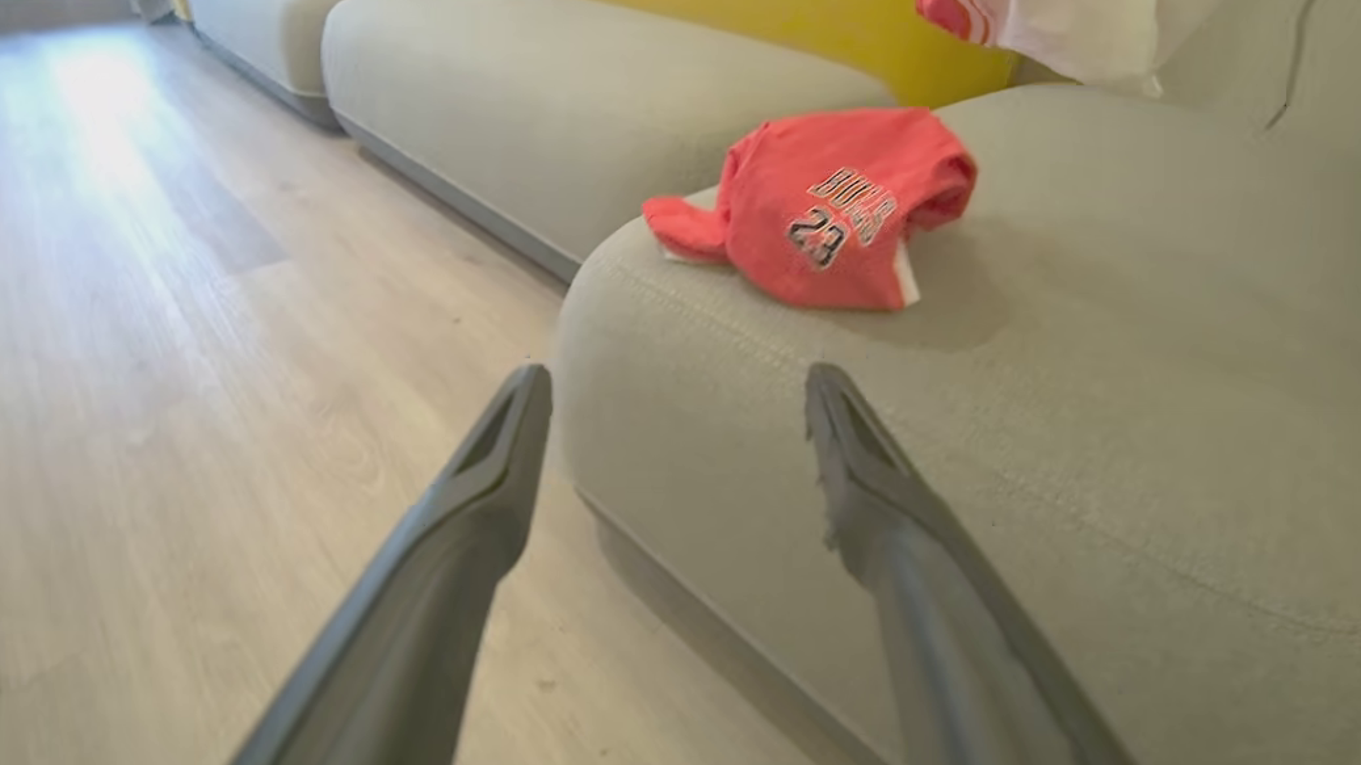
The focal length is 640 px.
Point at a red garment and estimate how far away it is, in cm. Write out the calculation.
Position in the image: (840, 177)
Edge pixels: (810, 116), (810, 306)
Apparent size = 306 − 116 = 190 px
Physical size ≈ 11.7 cm
Distance = focal length × physical size ÷ apparent size = 640 × 11.7 ÷ 190 = 39.4 cm
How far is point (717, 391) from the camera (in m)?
0.42
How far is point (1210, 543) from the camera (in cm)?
29.4
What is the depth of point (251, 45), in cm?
167.7
